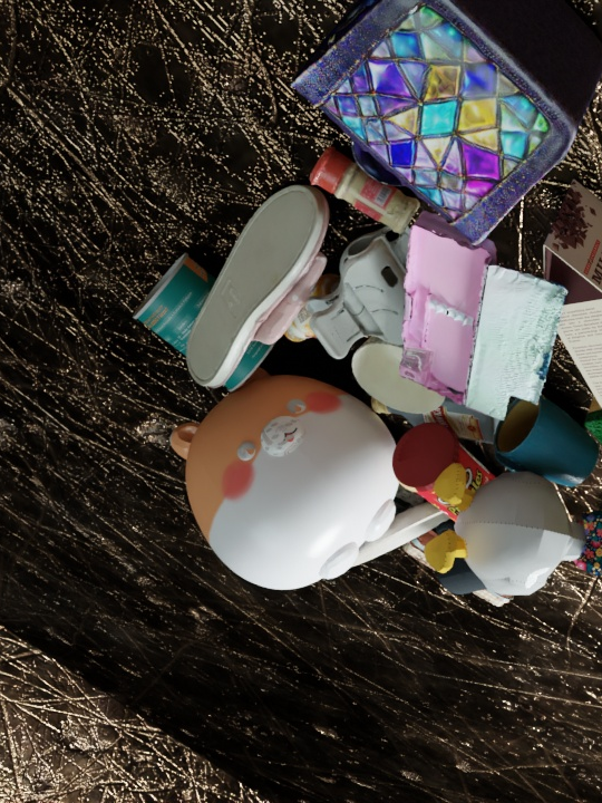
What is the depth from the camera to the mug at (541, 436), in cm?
119.8
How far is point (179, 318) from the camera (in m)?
1.186
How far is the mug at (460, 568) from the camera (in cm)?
144.5
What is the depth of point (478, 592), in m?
1.506
